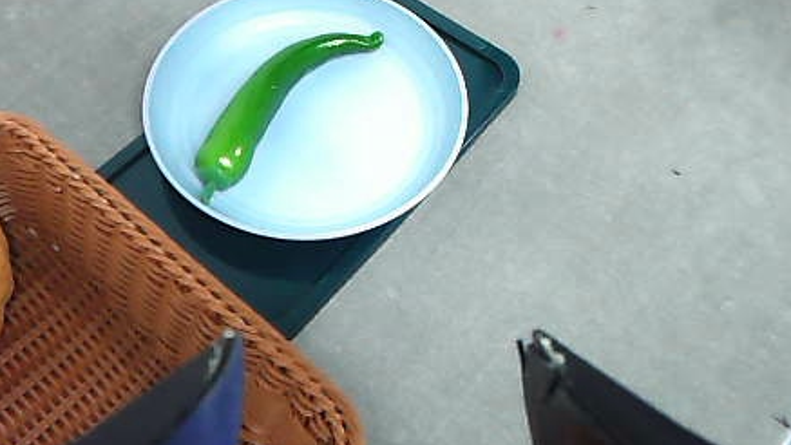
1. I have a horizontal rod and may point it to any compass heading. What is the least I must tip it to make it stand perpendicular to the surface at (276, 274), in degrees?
89°
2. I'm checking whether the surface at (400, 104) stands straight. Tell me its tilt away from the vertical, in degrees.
89°
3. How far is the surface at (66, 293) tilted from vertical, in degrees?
84°
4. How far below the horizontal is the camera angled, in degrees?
60°
